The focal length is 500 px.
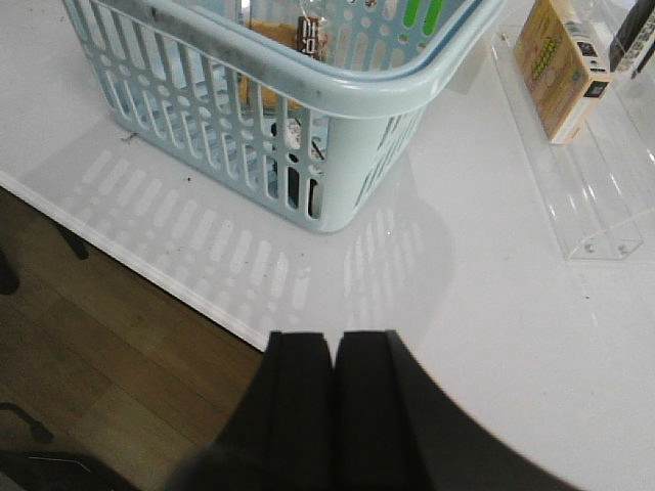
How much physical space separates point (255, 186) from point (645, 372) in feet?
1.122

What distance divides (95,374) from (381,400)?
1169 millimetres

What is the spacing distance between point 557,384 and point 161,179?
36.4 centimetres

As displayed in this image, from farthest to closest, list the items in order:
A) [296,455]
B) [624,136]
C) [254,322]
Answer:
[624,136] → [254,322] → [296,455]

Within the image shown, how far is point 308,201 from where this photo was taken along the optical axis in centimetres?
39.5

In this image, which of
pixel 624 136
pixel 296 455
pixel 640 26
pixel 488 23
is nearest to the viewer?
pixel 296 455

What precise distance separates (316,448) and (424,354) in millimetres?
324

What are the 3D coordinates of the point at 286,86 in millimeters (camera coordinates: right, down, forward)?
(-21, -79, 271)

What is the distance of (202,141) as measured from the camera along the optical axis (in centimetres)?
40.4

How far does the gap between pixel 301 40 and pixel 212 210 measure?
0.557 ft

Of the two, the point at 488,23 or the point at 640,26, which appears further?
the point at 640,26

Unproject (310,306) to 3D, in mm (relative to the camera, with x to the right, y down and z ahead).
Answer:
(-11, 57, 396)

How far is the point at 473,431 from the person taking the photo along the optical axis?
7.5 centimetres

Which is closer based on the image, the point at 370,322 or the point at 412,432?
the point at 412,432

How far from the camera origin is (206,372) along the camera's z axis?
1.129 m

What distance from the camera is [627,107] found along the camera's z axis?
0.572m

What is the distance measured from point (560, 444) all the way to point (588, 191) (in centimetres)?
25.5

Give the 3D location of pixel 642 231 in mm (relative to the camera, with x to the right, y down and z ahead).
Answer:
(298, -2, 476)

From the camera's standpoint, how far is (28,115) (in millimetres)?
477

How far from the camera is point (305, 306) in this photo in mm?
395

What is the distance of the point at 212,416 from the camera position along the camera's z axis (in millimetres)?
1081

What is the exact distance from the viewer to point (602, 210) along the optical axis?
0.486 m

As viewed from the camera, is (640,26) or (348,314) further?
(640,26)
